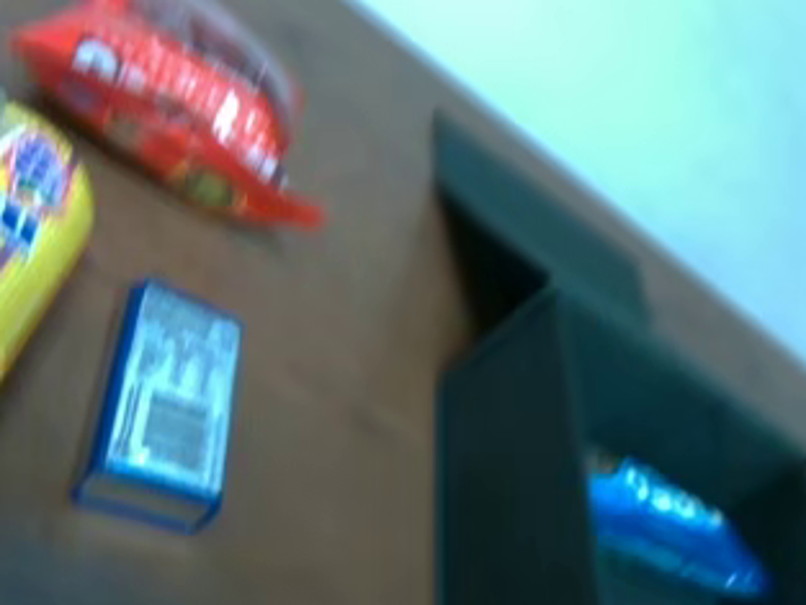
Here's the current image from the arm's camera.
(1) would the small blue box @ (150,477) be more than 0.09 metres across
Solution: no
